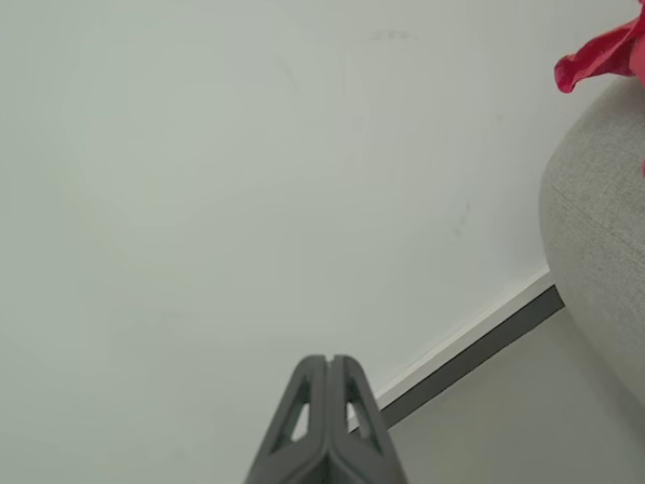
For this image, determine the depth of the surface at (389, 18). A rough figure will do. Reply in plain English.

The surface at (389, 18) lies at roughly 59 cm from the camera.

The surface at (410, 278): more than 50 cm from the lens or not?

yes

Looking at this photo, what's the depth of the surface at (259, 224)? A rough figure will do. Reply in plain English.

Looking through the camera, the surface at (259, 224) is about 67 cm away.

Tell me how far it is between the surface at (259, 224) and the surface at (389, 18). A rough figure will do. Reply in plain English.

Measured point to point, the surface at (259, 224) and the surface at (389, 18) are 26 cm apart.

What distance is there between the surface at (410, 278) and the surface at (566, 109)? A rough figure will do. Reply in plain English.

The distance of the surface at (410, 278) from the surface at (566, 109) is about 27 cm.

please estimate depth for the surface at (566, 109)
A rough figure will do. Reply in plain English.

The camera is separated from the surface at (566, 109) by 63 cm.

